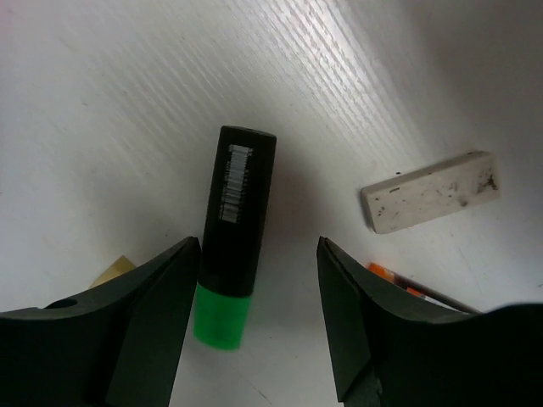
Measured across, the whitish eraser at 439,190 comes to 0.8in.
